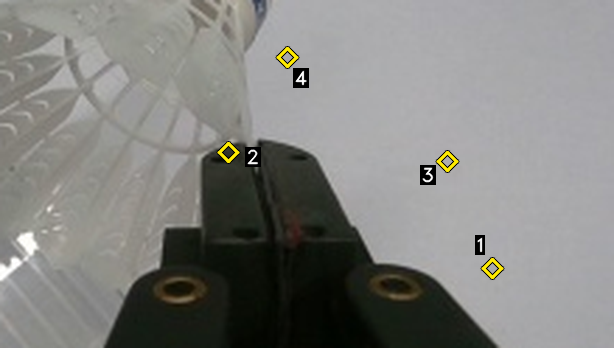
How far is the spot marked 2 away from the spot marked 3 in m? 0.170m.
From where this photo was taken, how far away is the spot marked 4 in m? 0.282m.
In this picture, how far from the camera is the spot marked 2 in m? 0.124m.
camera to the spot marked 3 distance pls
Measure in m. 0.276m.
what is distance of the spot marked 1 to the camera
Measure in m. 0.258m.
